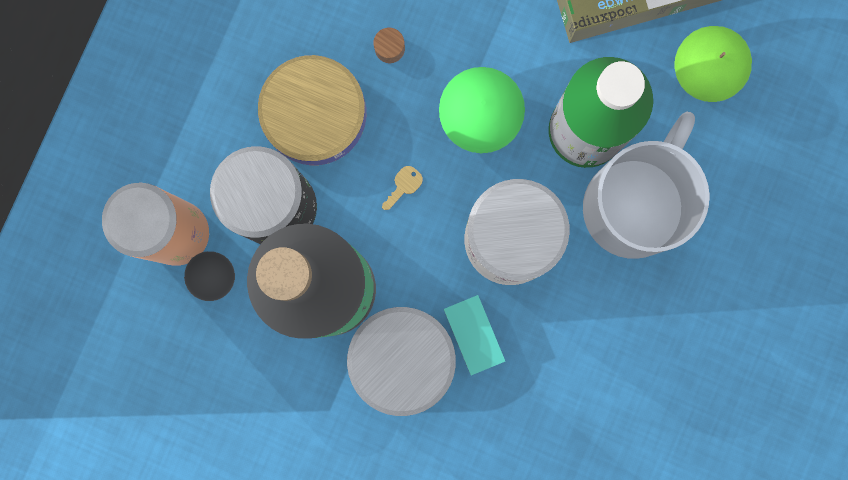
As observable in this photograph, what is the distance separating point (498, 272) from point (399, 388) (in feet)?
0.445

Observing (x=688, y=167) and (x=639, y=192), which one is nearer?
(x=688, y=167)

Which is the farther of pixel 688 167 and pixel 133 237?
pixel 688 167

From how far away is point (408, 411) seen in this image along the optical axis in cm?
95.3

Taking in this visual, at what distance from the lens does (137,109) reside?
3.301ft

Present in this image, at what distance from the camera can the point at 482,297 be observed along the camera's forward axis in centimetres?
99.2

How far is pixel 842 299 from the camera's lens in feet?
3.245

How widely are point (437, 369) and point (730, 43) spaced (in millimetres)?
340

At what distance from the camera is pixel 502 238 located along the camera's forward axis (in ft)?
2.905

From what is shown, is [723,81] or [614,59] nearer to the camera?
[614,59]

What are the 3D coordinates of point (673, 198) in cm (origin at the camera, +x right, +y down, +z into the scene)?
(20.2, -3.4, 99.2)

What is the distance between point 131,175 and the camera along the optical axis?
100.2 cm

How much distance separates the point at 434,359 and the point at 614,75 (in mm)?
275

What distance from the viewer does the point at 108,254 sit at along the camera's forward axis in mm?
998

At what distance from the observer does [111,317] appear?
995 millimetres

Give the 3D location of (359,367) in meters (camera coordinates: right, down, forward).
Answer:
(-0.050, 0.099, 0.955)

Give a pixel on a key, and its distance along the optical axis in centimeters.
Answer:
(404,185), 99.6 centimeters

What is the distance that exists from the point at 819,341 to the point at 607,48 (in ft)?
0.959
